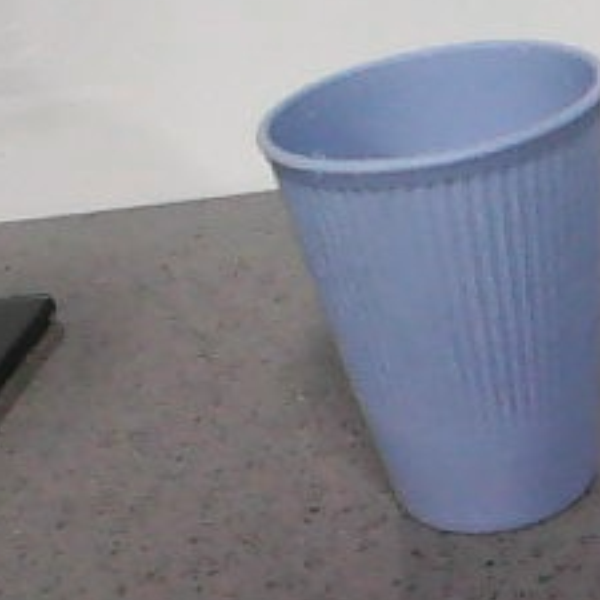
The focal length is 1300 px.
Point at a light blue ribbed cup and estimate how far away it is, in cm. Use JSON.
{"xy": [454, 289], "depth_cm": 28.3}
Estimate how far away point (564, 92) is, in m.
0.31
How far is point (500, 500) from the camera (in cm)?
32.4
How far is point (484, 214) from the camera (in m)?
0.27
